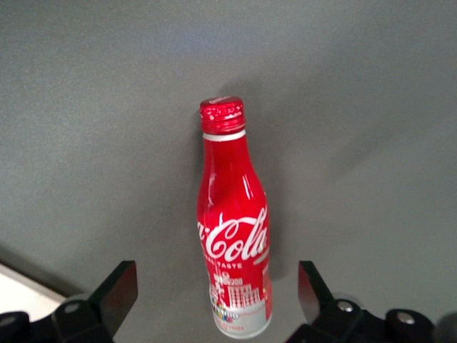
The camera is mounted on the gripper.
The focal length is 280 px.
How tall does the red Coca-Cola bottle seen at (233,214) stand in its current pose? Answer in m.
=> Its top is 0.053 m up.
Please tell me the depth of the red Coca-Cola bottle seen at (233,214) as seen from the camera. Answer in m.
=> 0.164 m, roughly.
